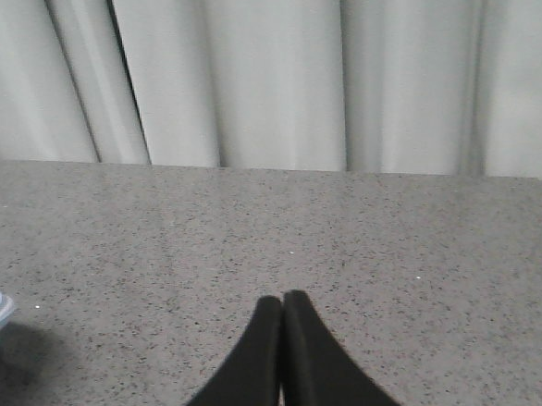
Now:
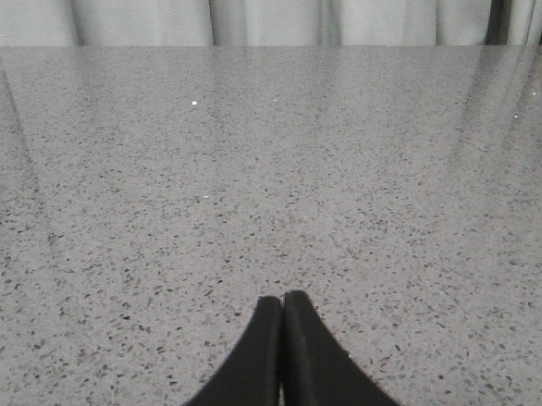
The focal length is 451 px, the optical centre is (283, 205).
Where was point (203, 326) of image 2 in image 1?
out of view
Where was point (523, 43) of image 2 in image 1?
out of view
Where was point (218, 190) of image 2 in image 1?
out of view
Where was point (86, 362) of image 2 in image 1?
out of view
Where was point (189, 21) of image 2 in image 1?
[324, 150]
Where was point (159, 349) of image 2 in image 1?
out of view
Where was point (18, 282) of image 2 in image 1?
out of view
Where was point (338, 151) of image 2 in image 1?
[495, 387]
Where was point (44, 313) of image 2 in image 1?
out of view
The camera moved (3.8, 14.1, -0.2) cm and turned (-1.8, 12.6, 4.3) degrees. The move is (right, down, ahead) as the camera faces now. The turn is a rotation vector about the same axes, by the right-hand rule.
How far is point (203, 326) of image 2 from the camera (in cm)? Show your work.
Same point in image 1: out of view, so can't triangulate
Depth by eye ~ 18.9 cm
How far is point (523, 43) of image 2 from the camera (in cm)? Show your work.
Same point in image 1: out of view, so can't triangulate
Depth by eye ~ 61.4 cm
